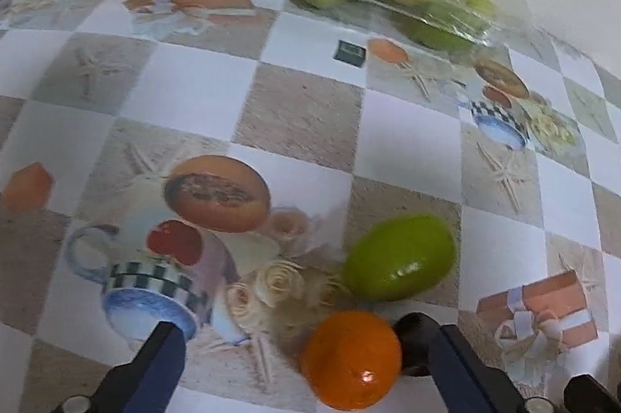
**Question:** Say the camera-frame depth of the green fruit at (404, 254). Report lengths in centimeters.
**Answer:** Close to 15.7 cm.

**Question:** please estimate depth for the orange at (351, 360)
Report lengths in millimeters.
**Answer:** Roughly 132 mm from the viewpoint.

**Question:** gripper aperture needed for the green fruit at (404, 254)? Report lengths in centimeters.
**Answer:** Close to 3.4 cm.

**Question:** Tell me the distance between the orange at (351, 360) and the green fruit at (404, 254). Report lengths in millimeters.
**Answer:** They're about 50 mm apart.

